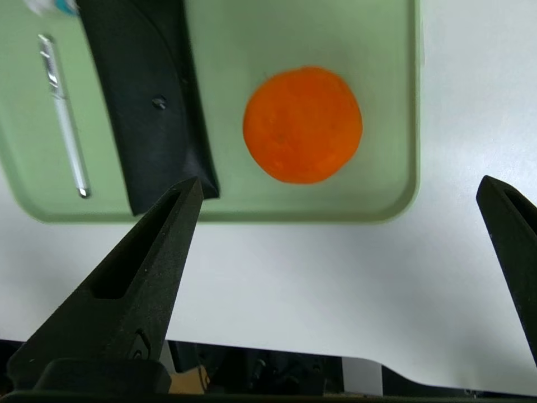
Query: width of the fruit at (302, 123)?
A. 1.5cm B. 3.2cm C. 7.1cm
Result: C. 7.1cm
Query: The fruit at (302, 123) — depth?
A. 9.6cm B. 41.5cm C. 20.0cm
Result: C. 20.0cm
